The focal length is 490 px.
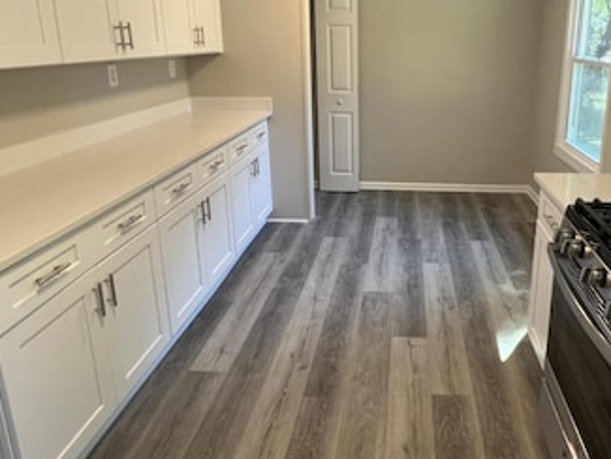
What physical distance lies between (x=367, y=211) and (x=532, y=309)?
91.0 inches

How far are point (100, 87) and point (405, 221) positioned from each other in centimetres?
253

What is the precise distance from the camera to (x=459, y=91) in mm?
4532

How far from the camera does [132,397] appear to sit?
2.44 metres

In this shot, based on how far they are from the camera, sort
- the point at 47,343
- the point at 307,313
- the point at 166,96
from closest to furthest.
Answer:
the point at 47,343 → the point at 307,313 → the point at 166,96

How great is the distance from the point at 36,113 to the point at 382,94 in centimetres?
310

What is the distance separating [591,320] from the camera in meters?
1.31

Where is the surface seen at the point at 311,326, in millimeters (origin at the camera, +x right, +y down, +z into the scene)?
(66, 512, 2846)

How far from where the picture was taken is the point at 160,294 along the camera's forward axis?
251 centimetres

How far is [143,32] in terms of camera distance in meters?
2.79

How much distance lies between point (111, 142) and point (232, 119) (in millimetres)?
881

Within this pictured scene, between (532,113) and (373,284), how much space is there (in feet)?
8.61

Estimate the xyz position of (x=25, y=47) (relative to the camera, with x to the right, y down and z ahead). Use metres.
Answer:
(-1.03, -0.71, 1.99)

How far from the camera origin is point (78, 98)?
279 centimetres

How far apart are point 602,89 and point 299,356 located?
8.79 ft

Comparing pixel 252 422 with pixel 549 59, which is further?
pixel 549 59

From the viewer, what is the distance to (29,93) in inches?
97.0

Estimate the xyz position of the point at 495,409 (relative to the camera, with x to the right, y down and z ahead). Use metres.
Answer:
(0.84, 0.77, 2.13)

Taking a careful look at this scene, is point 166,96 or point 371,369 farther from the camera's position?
point 166,96

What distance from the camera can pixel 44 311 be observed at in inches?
68.9

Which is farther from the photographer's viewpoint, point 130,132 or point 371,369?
point 130,132

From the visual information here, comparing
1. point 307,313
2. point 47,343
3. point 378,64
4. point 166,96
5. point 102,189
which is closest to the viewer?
point 47,343

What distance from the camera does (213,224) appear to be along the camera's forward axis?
308cm
